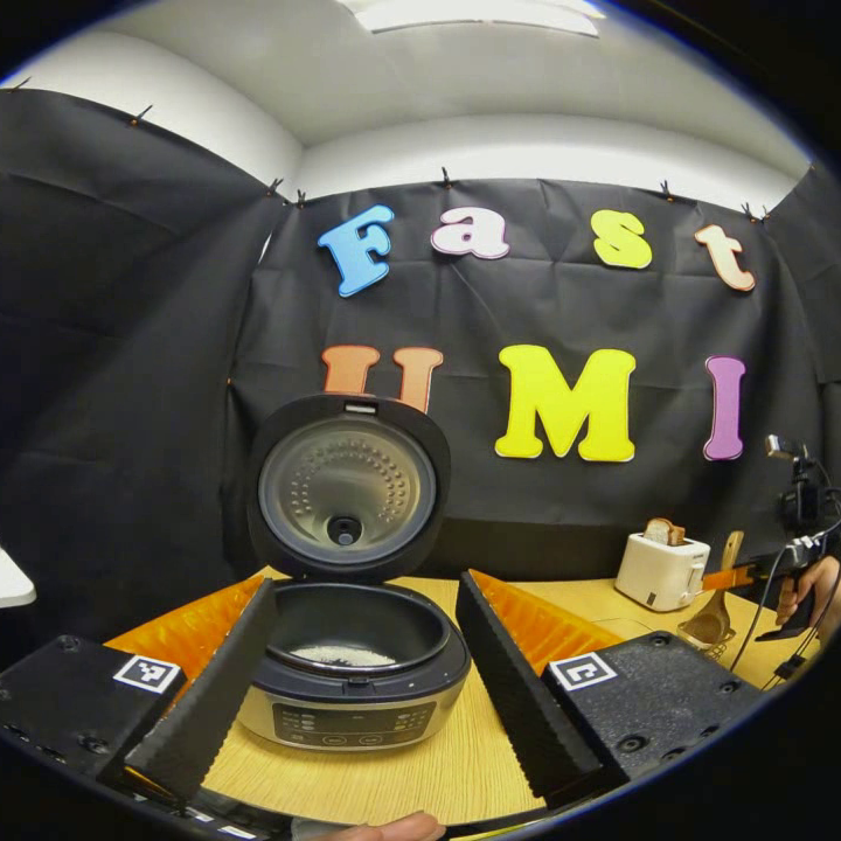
Which one's nearer, the rice cooker at 362,669 or the lid at 347,471?
rice cooker
How wide should I open the fingers to get around the lid at 347,471? I need it in inches. Leave out the unit.
8.6
